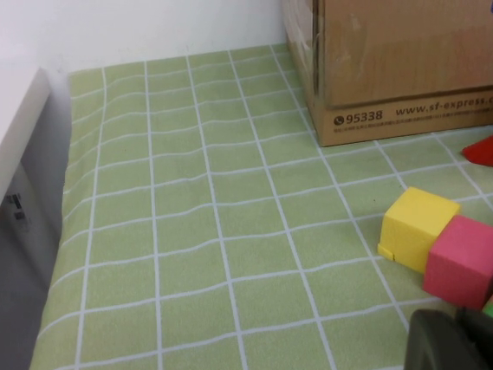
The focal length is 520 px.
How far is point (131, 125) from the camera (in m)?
0.521
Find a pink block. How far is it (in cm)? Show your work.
Location: (467, 257)
Endpoints: (451, 302), (481, 222)
Span in pixels = sqrt((481 - 451)**2 + (302 - 222)**2) = 85 px
Actual span ~ 5.1 cm
Distance from the camera = focal length * actual span / span in pixels = 520 * 5.1 / 85 = 31.2 cm
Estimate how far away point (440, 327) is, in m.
0.101
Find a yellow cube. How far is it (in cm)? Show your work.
Location: (419, 216)
Endpoints: (394, 260), (433, 194)
Span in pixels = sqrt((433 - 394)**2 + (260 - 194)**2) = 77 px
Actual span ~ 5.0 cm
Distance from the camera = focal length * actual span / span in pixels = 520 * 5.0 / 77 = 33.8 cm
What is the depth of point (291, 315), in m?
0.324
